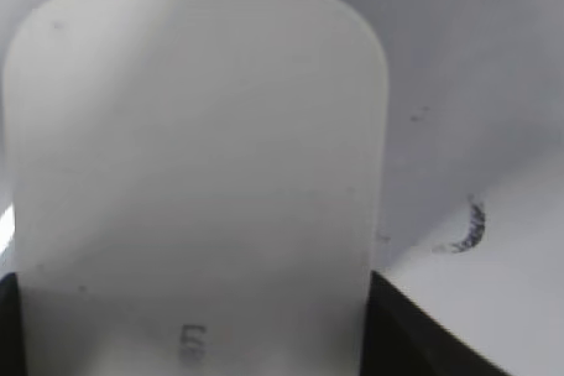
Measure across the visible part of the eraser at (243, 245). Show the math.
Actual span ~ 6.0 cm
Edges: (15, 245), (372, 245)
Apparent span = 372 - 15 = 357 px
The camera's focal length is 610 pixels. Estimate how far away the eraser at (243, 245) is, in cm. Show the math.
Depth = focal length * actual span / apparent span = 610 * 6.0 / 357 = 10.3 cm
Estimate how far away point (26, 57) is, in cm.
9.6
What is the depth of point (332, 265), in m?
0.102
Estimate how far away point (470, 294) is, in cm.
14.9
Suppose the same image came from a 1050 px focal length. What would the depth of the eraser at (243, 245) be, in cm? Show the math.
Depth = focal length * actual span / apparent span = 1050 * 6.0 / 357 = 17.6 cm
